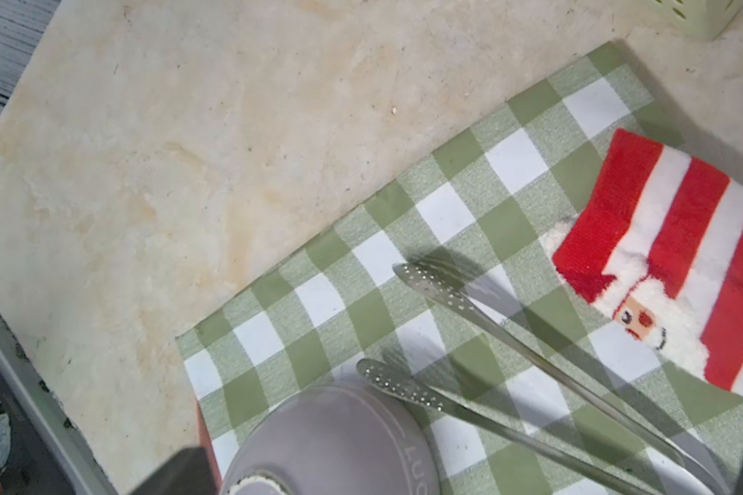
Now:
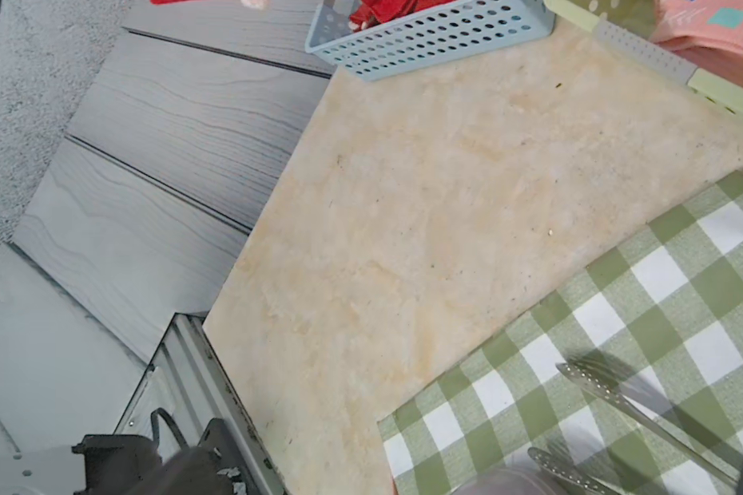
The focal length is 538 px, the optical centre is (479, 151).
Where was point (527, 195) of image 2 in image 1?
[367, 64]
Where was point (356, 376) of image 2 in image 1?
[152, 281]
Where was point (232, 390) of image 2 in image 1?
out of view
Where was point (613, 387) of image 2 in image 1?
[458, 289]
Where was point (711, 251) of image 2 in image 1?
[576, 134]
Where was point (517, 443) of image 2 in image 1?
[347, 353]
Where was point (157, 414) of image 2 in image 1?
out of view
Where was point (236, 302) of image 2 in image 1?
out of view
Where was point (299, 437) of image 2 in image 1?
[80, 354]
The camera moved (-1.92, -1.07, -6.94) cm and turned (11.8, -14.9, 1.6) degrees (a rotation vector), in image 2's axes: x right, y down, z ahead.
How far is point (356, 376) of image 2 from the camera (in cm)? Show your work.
In image 1: (152, 281)
Lens distortion: small, but non-square pixels can throw off triangulation
Depth by eye ≈ 48.3 cm
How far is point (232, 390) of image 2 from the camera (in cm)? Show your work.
In image 1: out of view, so can't triangulate
Depth by eye ≈ 61.4 cm
